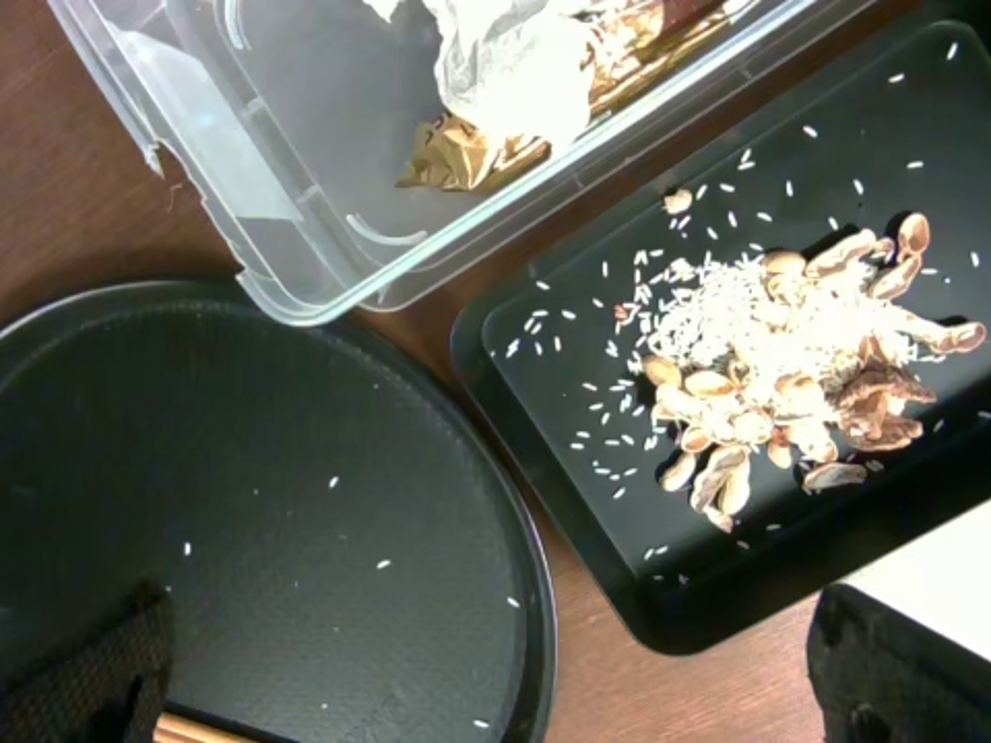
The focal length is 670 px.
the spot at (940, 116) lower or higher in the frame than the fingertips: higher
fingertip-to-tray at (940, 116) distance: 0.311 m
